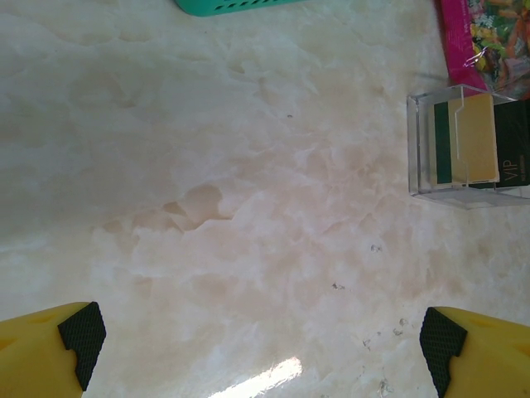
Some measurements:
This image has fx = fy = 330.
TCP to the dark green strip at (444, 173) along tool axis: 234 mm.
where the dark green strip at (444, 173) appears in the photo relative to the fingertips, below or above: Above.
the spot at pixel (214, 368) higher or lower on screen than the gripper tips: Lower.
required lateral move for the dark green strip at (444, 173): Right.
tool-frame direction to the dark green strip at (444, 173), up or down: Down.
